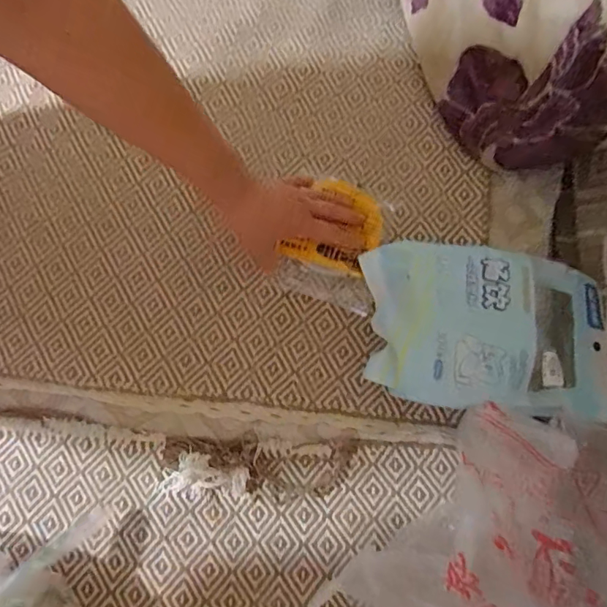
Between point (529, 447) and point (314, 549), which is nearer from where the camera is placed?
point (529, 447)

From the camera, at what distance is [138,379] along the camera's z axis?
1.575ft

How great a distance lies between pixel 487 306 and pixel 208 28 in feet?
1.54

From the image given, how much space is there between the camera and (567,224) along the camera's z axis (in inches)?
21.16

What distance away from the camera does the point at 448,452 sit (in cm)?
45.6

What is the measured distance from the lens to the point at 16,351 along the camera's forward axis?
48.7 centimetres

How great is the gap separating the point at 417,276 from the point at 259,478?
0.25 m

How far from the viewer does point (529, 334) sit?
43.0 centimetres

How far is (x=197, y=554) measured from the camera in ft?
1.43

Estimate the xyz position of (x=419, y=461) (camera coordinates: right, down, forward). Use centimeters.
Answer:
(11.3, 15.5, 45.7)

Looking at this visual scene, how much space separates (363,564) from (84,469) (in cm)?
28.2

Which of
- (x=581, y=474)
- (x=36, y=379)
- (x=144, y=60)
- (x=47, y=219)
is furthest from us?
(x=47, y=219)

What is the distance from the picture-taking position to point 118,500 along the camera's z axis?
0.45m

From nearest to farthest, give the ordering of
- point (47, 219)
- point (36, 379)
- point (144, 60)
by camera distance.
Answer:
point (144, 60) → point (36, 379) → point (47, 219)

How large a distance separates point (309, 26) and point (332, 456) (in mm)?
505

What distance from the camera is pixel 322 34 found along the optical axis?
1.933 feet

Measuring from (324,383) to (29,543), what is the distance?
1.058ft

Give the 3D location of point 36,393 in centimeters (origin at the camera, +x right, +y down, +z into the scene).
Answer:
(-27.4, 9.3, 47.4)

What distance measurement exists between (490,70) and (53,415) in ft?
1.84

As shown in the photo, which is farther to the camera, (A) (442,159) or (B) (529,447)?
(A) (442,159)

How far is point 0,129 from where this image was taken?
55.7 centimetres

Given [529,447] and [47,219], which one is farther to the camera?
[47,219]

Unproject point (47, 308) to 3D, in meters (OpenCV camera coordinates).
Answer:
(-0.277, 0.006, 0.503)
